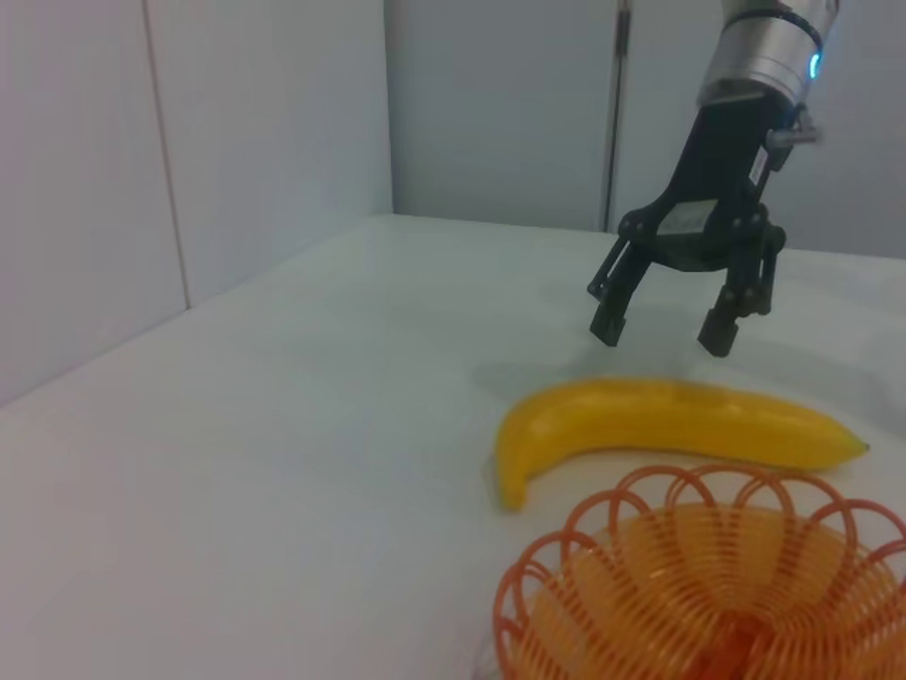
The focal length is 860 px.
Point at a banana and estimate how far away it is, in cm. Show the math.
Position in the image: (666, 427)
Endpoints: (496, 452), (815, 411)
Span in the image = √((815 − 496)² + (452 − 411)²) = 322 px
True span ≈ 16.7 cm
Depth = focal length × true span / span in the image = 860 × 16.7 / 322 = 44.6 cm
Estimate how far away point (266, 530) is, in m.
0.408
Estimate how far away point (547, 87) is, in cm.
88.5
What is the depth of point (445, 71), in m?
0.923
